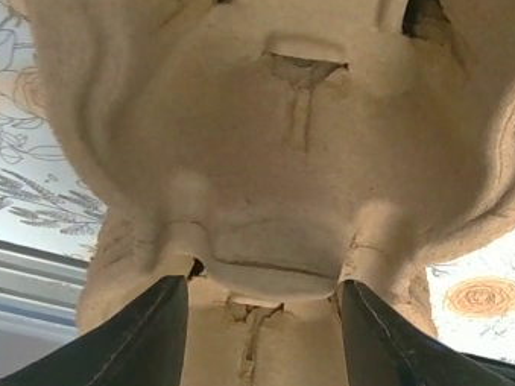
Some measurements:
Q1. Is the gap between the fingertips and the brown pulp cup carrier smaller than 7.4 centimeters? Return JSON.
A1. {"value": true}

